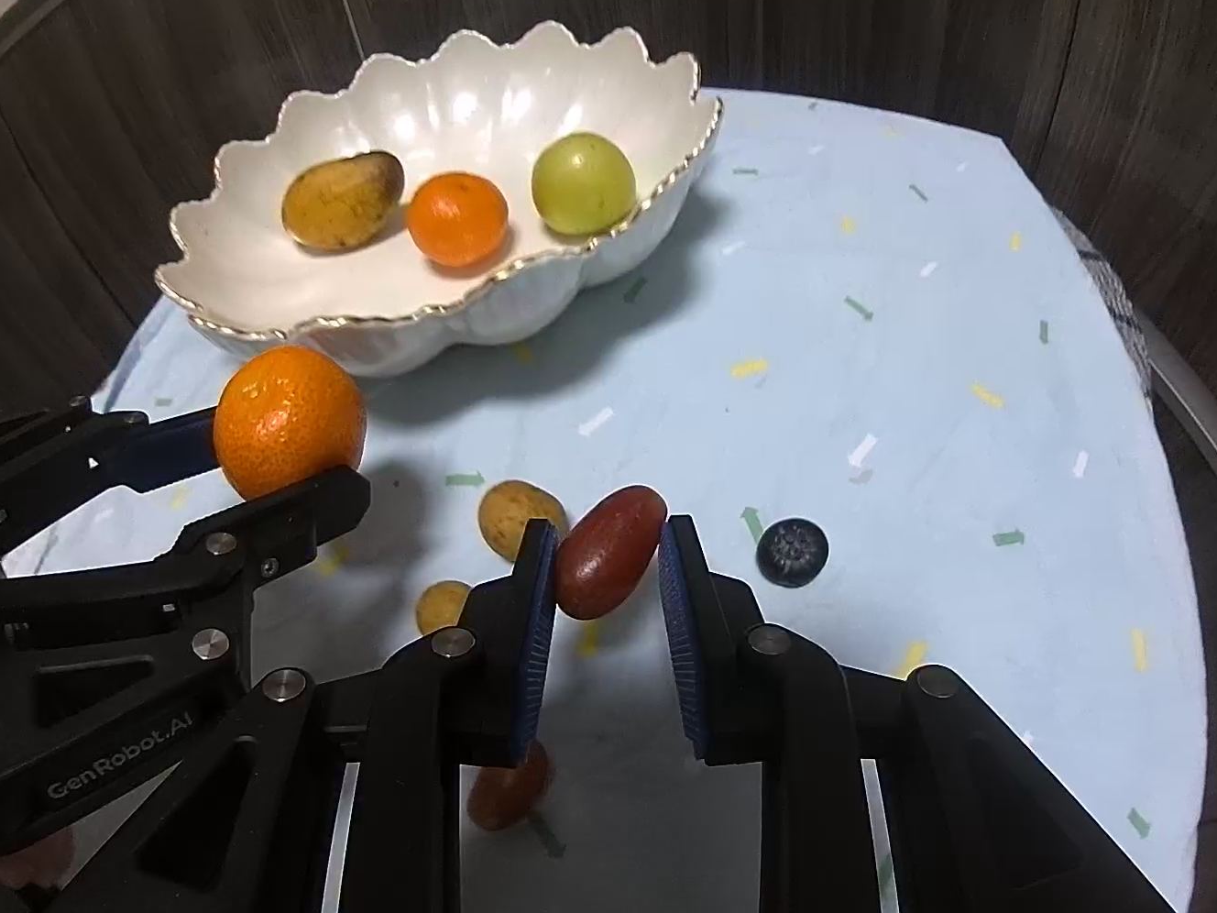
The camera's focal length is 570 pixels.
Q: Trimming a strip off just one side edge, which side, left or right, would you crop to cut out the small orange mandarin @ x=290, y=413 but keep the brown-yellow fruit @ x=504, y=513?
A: left
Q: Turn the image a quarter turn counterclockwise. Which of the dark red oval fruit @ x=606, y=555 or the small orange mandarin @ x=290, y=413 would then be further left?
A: the small orange mandarin
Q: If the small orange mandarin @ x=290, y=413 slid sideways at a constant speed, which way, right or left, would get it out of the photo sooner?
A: left
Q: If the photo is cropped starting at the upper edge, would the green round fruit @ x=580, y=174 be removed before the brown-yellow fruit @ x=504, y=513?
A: yes
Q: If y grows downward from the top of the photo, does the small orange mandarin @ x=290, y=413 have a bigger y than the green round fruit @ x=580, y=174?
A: yes
